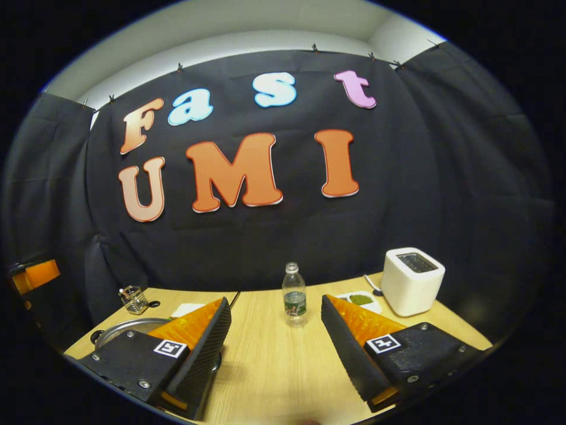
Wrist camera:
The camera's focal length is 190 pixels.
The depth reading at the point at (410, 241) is 726 millimetres.
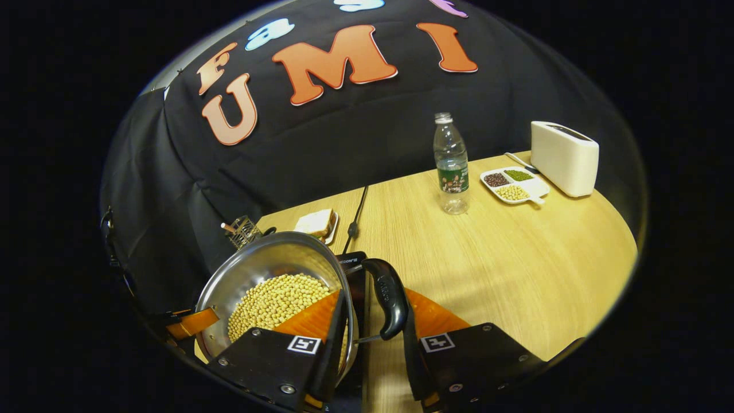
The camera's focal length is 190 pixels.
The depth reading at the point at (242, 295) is 203 millimetres.
